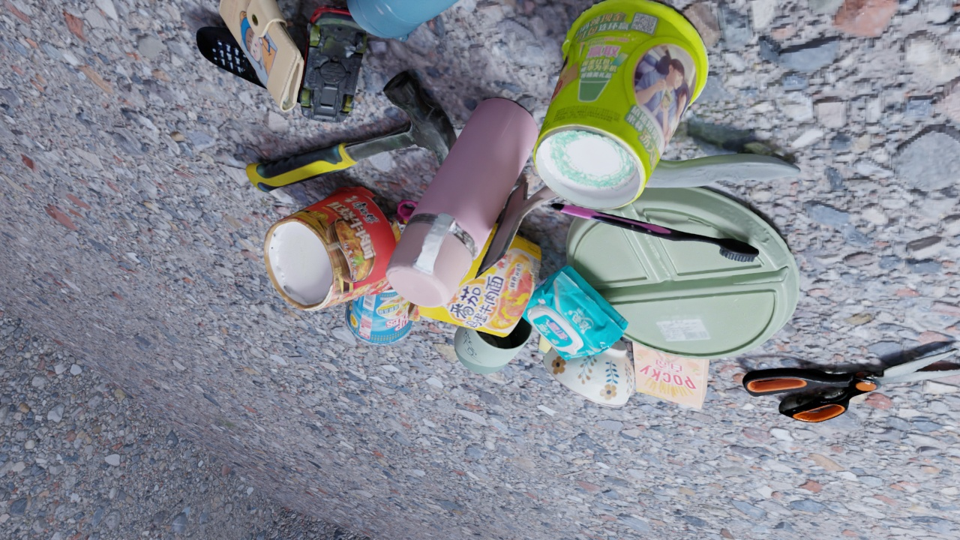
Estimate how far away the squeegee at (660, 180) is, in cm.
56.1
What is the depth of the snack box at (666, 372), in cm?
82.7
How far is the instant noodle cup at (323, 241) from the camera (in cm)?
80.1
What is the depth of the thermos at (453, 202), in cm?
58.0
